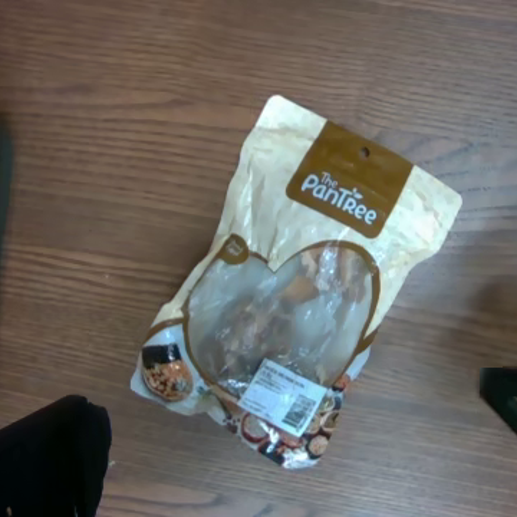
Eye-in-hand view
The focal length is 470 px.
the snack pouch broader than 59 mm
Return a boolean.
True
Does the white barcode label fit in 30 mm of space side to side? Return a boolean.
False
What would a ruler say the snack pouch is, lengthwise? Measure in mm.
Roughly 218 mm
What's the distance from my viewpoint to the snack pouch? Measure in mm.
Roughly 306 mm
